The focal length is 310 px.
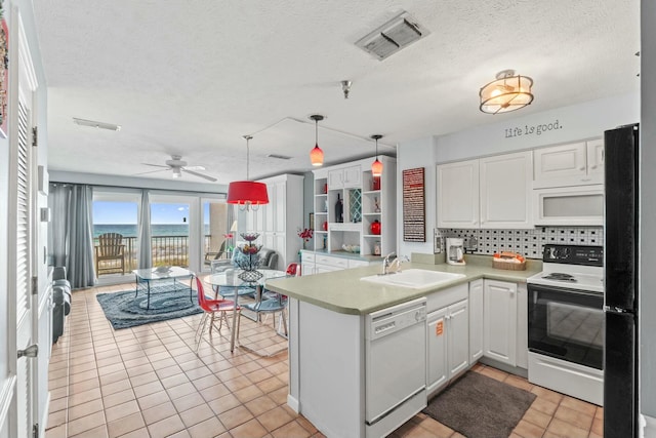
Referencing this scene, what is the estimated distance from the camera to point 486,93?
2.14m

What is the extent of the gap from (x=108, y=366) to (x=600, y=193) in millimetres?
4683

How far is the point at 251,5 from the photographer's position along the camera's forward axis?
148 centimetres

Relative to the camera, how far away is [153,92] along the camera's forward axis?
246cm

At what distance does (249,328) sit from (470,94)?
3570 millimetres

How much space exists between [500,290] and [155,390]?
3.08m

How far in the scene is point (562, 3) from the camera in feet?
4.85

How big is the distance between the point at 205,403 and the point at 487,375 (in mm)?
2379

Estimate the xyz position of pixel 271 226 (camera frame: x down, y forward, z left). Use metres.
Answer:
(0.15, 6.58, 1.21)

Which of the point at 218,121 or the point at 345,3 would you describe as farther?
the point at 218,121

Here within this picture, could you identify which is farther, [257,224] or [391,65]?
[257,224]

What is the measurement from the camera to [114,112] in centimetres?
290

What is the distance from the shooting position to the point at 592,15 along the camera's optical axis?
61.5 inches

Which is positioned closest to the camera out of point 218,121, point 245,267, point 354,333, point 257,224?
point 354,333

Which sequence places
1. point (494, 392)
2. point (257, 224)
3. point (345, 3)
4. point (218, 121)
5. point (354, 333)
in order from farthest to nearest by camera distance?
point (257, 224) → point (218, 121) → point (494, 392) → point (354, 333) → point (345, 3)

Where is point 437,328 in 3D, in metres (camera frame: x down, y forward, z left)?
(0.83, 2.34, -0.83)

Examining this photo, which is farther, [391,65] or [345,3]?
[391,65]

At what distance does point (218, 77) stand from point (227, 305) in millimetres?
2379

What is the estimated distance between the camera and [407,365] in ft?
6.77

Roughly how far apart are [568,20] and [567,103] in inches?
54.8

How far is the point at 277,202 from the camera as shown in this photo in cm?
637

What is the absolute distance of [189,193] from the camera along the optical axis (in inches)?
300

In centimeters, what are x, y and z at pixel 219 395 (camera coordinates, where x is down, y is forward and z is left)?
(140, 245, 86)
